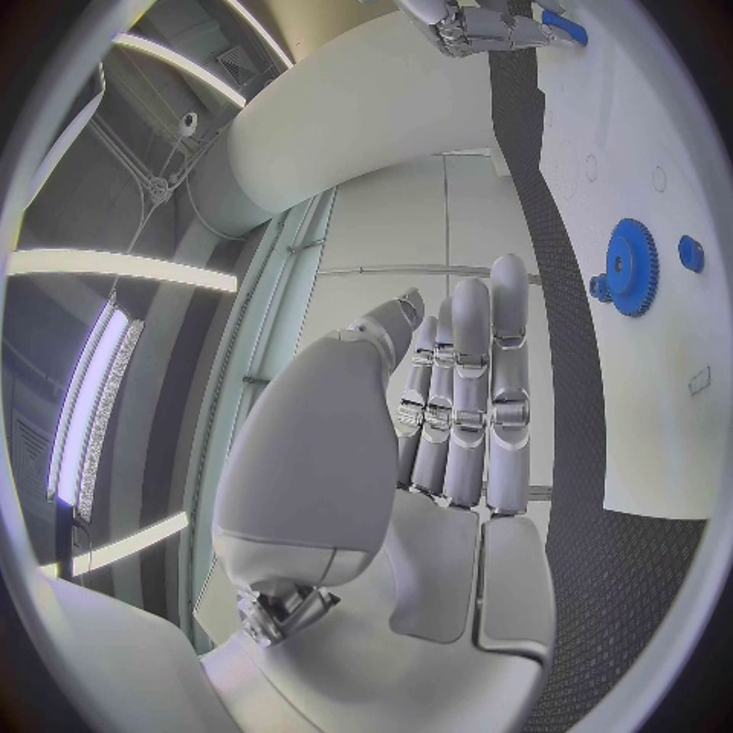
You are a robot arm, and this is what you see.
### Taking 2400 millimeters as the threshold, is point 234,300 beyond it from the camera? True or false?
false

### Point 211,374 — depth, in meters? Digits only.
1.332

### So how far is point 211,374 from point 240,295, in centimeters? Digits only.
61.1

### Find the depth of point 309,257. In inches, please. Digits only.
80.8

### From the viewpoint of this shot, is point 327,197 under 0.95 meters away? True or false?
false

